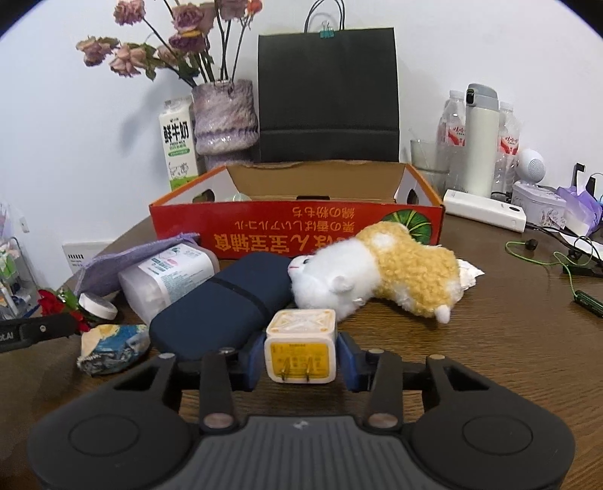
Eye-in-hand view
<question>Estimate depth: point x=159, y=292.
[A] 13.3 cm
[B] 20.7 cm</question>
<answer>B</answer>
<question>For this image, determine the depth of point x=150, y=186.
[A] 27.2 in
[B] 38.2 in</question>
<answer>A</answer>
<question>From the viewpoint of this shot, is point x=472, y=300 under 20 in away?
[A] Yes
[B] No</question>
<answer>A</answer>
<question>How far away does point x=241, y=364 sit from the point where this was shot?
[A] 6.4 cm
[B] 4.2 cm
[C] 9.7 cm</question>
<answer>C</answer>
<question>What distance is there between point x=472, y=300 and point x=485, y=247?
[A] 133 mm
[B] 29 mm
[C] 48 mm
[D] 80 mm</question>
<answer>A</answer>
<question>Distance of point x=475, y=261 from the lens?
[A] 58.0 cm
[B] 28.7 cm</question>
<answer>B</answer>
